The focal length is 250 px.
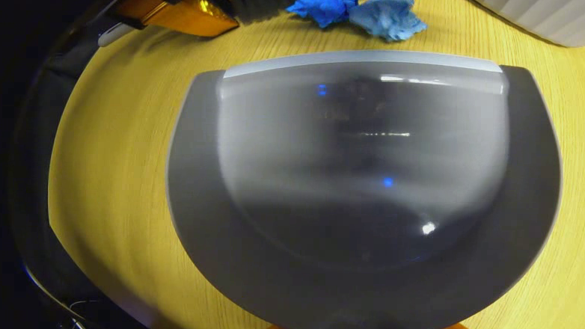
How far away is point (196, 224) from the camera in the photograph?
119 mm

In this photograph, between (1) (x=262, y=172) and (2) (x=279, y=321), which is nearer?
(2) (x=279, y=321)

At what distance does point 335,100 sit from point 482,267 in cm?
13.1

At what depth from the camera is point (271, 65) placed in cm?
14.5

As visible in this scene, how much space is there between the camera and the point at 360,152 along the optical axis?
0.416 feet

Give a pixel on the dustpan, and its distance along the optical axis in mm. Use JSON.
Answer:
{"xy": [362, 191], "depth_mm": 124}

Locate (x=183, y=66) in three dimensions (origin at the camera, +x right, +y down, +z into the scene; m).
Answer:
(-0.107, -0.101, 0.187)

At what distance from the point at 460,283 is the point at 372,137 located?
10.1 cm

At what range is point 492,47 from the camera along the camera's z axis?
0.362 feet

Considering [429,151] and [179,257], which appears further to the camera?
[179,257]

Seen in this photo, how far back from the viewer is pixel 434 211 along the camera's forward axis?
110 mm

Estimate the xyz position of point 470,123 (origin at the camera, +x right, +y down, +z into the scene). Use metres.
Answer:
(0.100, -0.031, 0.108)

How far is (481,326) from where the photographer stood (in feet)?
0.280

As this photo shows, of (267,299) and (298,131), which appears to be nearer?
(267,299)

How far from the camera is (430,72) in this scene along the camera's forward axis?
0.115 metres

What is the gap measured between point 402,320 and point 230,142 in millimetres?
151

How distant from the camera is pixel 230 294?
0.095 m

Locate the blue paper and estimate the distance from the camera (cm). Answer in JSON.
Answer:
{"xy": [362, 13], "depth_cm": 12.1}

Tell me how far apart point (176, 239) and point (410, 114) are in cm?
19.0
